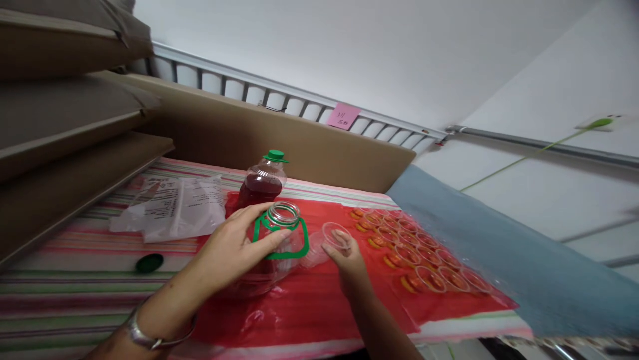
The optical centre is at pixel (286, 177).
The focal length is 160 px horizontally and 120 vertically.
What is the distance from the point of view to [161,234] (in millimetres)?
356

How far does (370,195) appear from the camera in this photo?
90.9cm

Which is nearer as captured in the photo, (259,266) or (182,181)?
(259,266)

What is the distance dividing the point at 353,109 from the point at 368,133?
226mm

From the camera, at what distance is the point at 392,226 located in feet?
1.989

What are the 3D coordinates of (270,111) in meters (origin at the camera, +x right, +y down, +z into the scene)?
(-0.073, -0.394, 0.698)

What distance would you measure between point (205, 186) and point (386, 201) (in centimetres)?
93.6

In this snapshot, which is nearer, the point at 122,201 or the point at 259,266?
the point at 259,266

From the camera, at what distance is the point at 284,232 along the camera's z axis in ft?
0.588

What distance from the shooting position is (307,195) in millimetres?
717

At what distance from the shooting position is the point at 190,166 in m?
0.671

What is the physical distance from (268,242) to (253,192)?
28.1 centimetres

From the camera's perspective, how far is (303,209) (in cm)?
59.9

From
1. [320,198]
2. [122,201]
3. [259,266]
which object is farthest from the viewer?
[320,198]

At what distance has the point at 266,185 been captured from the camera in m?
0.438

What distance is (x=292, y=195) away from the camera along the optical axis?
2.271 feet

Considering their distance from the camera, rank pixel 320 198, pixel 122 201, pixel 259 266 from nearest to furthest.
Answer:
pixel 259 266 → pixel 122 201 → pixel 320 198

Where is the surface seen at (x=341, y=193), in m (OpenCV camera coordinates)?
(0.287, 0.102, 0.831)

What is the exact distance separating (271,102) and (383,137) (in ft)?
2.345

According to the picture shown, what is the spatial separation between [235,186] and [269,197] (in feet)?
0.739

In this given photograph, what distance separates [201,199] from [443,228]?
100.8 centimetres

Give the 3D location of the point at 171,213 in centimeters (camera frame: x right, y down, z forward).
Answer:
(-30.5, 12.0, 41.2)
